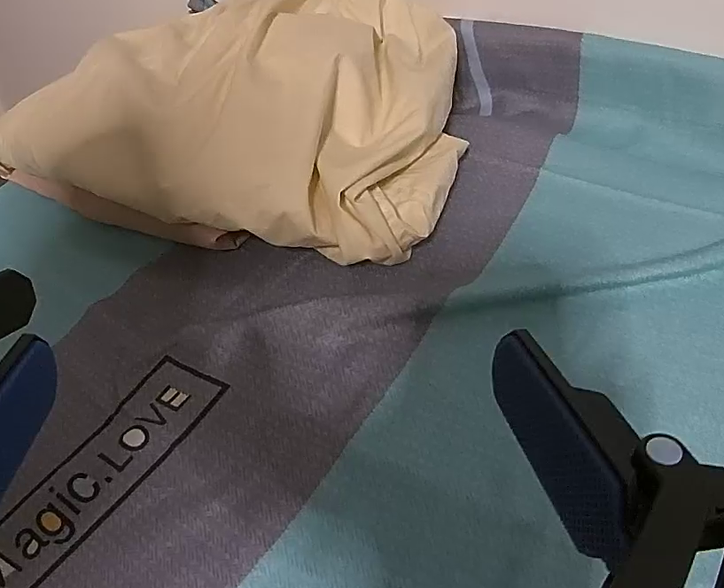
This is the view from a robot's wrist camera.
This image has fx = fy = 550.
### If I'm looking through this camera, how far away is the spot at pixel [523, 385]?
roughly 0.107 m

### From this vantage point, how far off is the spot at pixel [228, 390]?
roughly 0.235 m

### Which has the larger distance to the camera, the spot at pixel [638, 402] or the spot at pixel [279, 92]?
the spot at pixel [279, 92]

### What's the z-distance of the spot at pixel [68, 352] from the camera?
roughly 0.261 m

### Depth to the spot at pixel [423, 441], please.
roughly 0.206 m

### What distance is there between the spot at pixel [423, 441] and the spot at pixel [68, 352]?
roughly 0.188 m

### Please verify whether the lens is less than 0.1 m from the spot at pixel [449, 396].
no

